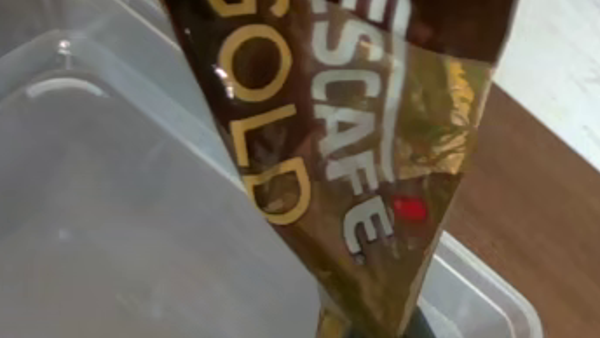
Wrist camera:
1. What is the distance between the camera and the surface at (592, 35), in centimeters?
34.9 centimeters
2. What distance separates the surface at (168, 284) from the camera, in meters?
0.336 meters
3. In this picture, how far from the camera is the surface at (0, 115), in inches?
14.1 inches
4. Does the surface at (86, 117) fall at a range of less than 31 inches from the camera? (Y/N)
Y
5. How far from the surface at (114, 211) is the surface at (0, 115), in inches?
3.4 inches
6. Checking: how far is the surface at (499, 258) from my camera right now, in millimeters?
379 millimeters
